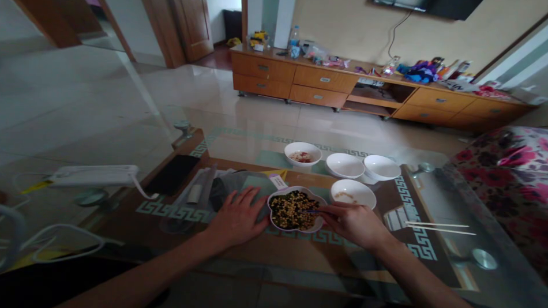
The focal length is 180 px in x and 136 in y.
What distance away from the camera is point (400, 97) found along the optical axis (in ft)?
5.846

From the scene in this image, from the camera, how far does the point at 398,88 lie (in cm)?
182.8

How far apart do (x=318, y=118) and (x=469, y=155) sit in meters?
1.247

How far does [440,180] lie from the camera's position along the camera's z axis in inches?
46.22

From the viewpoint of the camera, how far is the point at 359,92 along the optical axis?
177.0 centimetres

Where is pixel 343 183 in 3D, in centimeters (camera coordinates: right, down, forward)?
(19.1, 10.5, 47.1)

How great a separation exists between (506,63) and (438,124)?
799 millimetres

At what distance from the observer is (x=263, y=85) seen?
1.622 m

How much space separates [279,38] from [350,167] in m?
1.740

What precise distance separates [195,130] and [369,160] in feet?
2.296

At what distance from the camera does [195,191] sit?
790 mm

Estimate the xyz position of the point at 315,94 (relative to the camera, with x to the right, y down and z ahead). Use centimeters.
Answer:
(38.1, -71.5, 161.0)

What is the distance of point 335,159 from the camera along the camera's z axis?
546 mm

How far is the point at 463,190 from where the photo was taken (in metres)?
0.991

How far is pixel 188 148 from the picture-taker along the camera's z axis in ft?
2.424

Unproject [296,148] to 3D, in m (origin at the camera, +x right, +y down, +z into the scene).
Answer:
(0.074, -0.022, 0.576)
